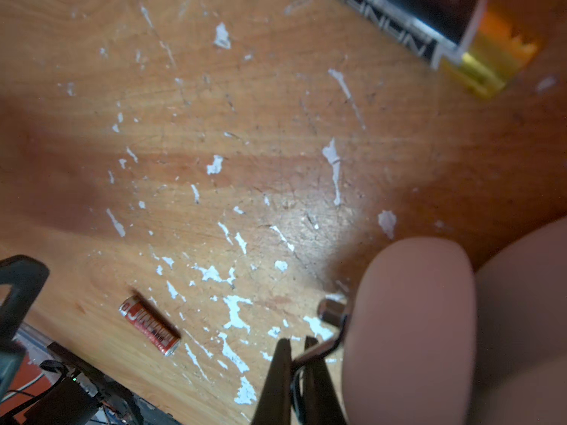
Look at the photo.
[INFO] farther-by the spot at (214, 266) vs the spot at (507, 121): 3.2 inches
[INFO] farther of the spot at (543, 26) and the spot at (92, 293): The spot at (92, 293)
[INFO] more remote of the spot at (432, 171) and the spot at (157, 370): The spot at (157, 370)
[INFO] estimated depth of the spot at (243, 379): 7.0 inches
[INFO] dist the spot at (507, 121) to the spot at (92, 293): 12.2 inches
[INFO] dist the spot at (543, 26) to the spot at (432, 171): 1.4 inches
